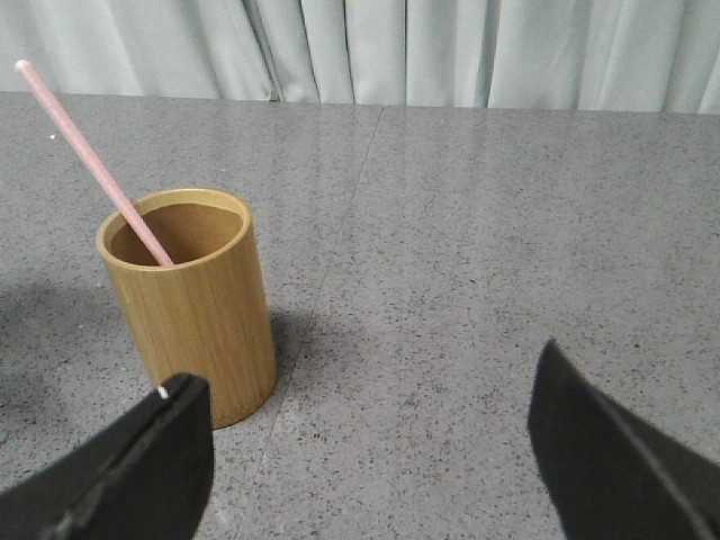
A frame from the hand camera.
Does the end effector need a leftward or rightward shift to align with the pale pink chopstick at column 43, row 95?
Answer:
Left, as far as I can tell.
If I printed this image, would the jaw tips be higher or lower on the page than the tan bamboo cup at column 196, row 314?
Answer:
In the image, the jaw tips appear lower than the tan bamboo cup at column 196, row 314.
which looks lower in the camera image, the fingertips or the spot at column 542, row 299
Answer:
In the camera image, the fingertips appear lower than the spot at column 542, row 299.
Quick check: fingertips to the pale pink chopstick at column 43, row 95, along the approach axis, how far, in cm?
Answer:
About 19.9 centimetres.
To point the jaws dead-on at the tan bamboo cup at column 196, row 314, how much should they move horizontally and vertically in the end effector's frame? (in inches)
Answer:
It's 3.6 inches left and 2.5 inches down.
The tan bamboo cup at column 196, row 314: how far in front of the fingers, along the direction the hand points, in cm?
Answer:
Around 17.0 centimetres forward.
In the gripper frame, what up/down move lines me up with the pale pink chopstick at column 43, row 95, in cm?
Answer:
It's 4.8 centimetres up in the gripper's frame.
